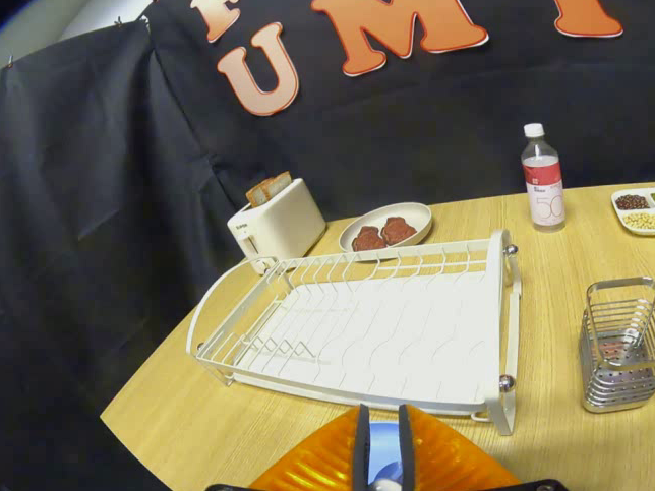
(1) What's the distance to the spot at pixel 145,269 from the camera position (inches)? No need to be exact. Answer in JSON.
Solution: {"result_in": 38}
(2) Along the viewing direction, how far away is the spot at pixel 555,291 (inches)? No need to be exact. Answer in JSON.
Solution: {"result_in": 13}
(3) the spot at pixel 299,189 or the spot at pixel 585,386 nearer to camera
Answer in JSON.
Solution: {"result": "spot at pixel 585,386"}
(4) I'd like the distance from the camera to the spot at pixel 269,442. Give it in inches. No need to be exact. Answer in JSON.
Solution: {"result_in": 12}
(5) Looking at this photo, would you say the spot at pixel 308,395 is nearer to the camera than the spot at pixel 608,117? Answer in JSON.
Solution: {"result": true}
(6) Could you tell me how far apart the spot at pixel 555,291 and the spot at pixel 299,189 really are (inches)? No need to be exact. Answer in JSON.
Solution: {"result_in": 22}
